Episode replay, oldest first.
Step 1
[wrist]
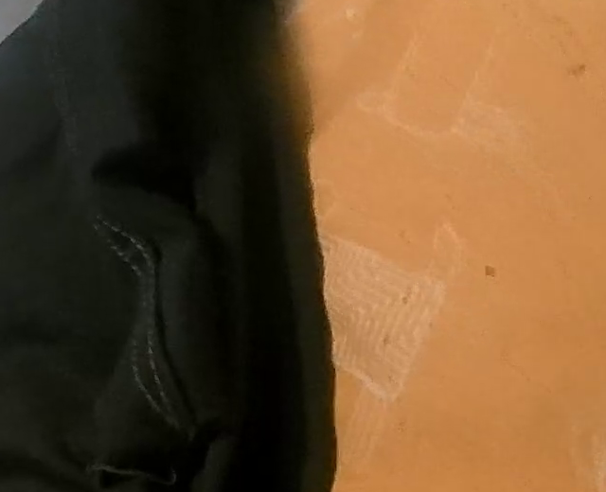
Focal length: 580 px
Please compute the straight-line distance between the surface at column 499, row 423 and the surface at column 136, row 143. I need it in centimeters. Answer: That's roughly 8.6 centimetres.
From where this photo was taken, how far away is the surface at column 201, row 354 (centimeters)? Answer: Looks like 9.6 centimetres.
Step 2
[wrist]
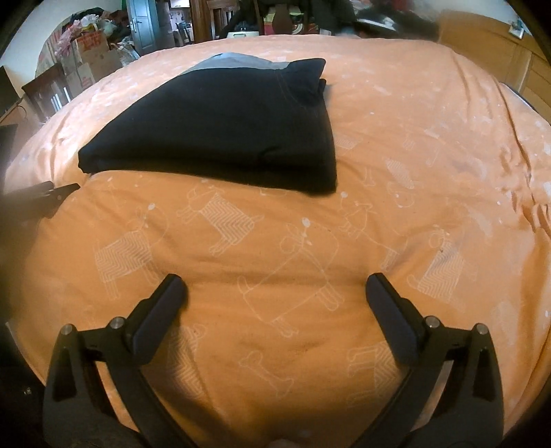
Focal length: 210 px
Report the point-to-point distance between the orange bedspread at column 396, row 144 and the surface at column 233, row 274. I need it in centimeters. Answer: Roughly 20.8 centimetres.
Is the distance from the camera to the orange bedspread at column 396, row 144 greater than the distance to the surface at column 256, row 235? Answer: yep
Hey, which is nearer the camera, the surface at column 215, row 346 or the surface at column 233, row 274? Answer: The surface at column 215, row 346 is the nearer one.
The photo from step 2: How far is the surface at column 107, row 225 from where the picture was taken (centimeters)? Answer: About 12.8 centimetres.
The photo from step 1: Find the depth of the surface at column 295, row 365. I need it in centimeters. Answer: 9.9 centimetres.
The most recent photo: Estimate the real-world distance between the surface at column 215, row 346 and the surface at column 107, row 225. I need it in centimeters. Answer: About 12.3 centimetres apart.
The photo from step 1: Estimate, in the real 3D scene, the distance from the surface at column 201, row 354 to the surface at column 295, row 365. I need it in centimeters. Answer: ~1.7 centimetres
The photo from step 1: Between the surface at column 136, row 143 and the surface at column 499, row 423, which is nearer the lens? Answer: The surface at column 499, row 423 is nearer.
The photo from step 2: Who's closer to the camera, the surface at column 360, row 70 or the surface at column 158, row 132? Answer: Closer: the surface at column 158, row 132
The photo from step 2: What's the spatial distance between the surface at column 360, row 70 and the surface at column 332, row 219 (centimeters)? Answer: Just about 44.3 centimetres.
